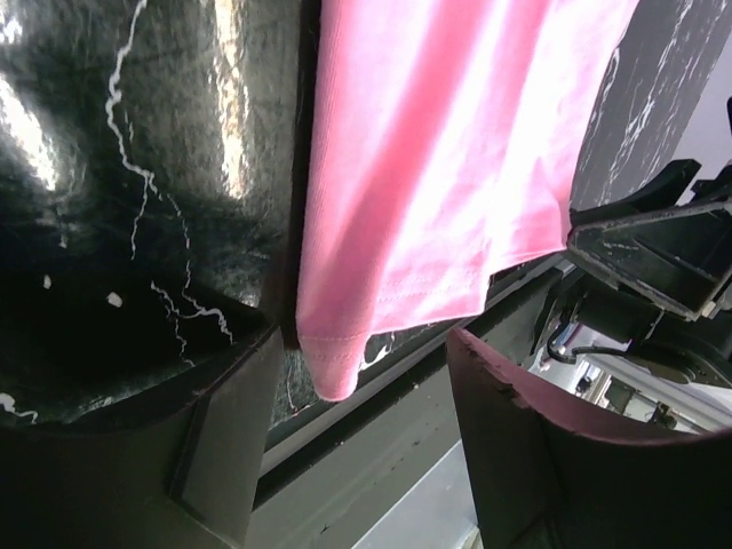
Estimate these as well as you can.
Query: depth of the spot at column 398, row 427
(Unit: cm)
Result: 27.3
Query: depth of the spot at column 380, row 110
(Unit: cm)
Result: 13.1
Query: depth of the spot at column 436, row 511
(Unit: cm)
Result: 44.6
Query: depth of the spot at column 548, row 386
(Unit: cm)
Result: 9.4
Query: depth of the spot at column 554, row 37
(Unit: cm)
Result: 18.7
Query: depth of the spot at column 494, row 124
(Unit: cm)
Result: 17.2
